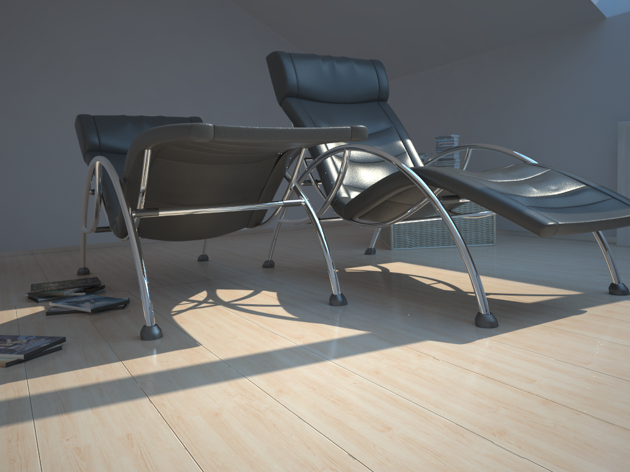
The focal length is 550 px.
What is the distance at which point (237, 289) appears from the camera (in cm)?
267

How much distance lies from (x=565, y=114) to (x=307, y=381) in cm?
338

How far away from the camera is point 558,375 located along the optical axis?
1366 millimetres

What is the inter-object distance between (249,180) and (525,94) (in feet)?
9.12

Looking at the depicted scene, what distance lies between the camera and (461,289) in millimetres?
2443

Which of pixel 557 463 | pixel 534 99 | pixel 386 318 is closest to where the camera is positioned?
pixel 557 463

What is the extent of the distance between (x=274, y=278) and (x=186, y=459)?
192 centimetres

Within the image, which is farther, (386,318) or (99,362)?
(386,318)

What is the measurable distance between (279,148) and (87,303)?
1.13m

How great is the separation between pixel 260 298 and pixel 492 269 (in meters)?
1.29

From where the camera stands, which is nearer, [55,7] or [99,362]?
[99,362]

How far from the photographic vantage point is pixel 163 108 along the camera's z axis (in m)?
5.05

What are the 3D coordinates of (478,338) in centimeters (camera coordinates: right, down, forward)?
(51, 32, 170)

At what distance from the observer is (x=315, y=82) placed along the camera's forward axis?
3099mm

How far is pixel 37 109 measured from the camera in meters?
4.54

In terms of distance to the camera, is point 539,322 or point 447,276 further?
point 447,276

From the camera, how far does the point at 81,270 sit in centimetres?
332

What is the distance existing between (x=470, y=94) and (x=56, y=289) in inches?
143

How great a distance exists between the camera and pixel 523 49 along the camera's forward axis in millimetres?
4198

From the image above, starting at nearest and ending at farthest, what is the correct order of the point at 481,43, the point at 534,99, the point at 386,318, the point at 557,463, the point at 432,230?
the point at 557,463 < the point at 386,318 < the point at 432,230 < the point at 534,99 < the point at 481,43

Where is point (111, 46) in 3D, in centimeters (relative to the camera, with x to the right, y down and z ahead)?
(-178, -167, 479)

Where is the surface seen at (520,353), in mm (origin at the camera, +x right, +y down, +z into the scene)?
(582, 333, 1542)

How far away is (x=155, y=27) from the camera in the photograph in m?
4.97
